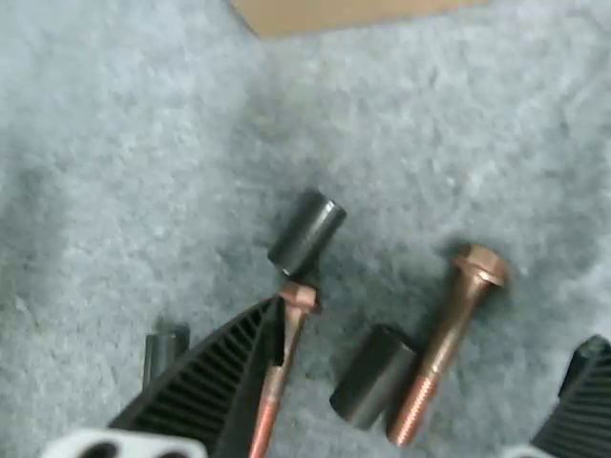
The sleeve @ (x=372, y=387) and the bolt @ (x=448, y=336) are 3.1 centimetres apart.
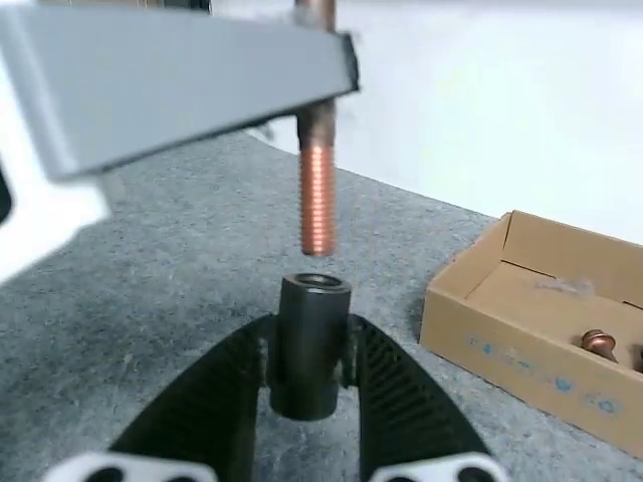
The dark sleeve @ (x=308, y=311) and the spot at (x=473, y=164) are 41.3 centimetres apart.
